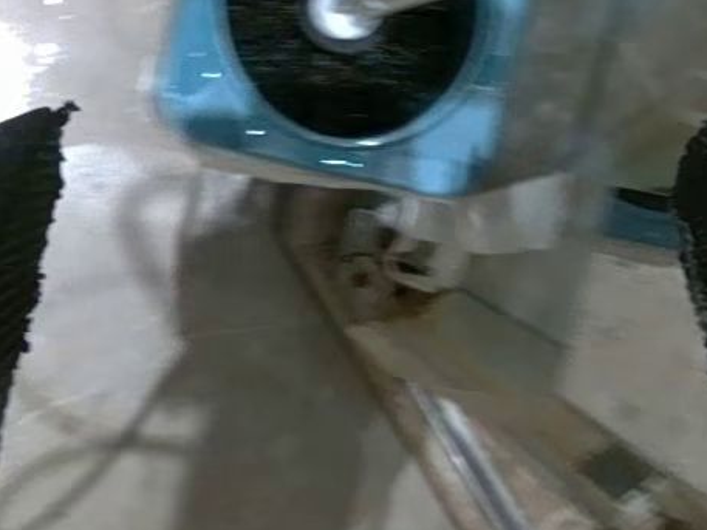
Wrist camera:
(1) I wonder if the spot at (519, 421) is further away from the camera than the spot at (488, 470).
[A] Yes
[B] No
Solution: B
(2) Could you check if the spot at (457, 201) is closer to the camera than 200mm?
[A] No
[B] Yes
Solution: A
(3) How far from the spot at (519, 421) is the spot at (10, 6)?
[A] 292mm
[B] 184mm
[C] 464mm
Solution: A
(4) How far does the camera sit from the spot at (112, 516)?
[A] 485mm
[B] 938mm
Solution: A
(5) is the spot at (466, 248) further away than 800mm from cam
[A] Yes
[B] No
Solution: B
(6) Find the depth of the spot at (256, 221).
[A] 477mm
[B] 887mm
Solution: A
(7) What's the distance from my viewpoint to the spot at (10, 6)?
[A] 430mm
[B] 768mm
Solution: A
